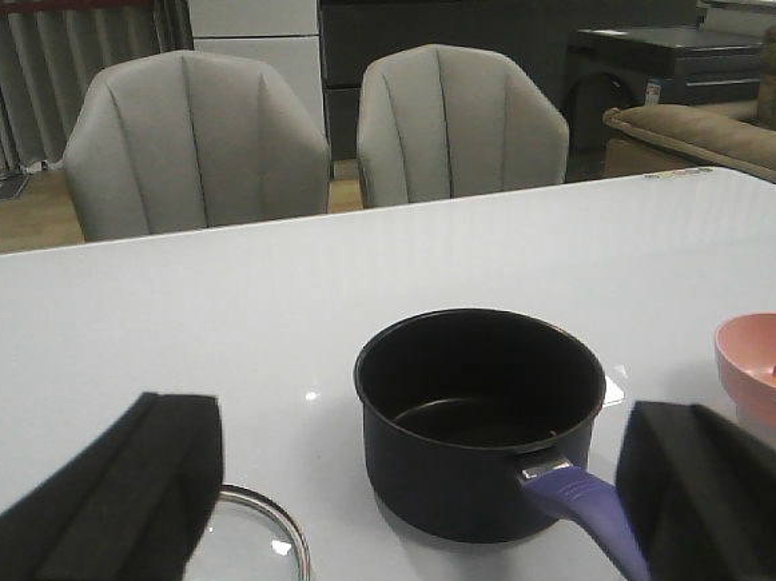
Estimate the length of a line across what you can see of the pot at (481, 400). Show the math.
Actual size ≈ 16.0 cm
Edge pixels: (488, 541), (559, 328)
Apparent size = √((559 - 488)² + (541 - 328)²) = 225 px
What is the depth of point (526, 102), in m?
1.439
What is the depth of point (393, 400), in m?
0.520
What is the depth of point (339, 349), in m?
0.635
